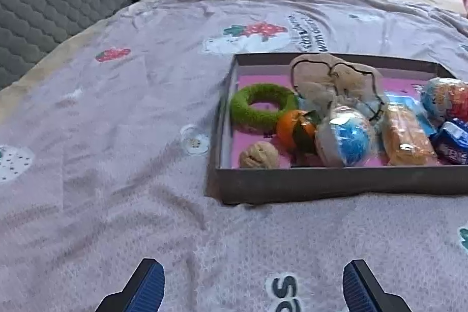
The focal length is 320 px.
After releasing the red-wrapped snack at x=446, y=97, which way in the camera image should the wrist move to get to the blue egg-shaped toy, left or right?
Answer: left
Hooking the red-wrapped snack and towing it leftward across the picture would take it which way, away from the centre or toward the centre?
Answer: toward the centre
Would the blue egg-shaped toy be on the right or left hand side of a person facing the camera head-on?
Answer: left
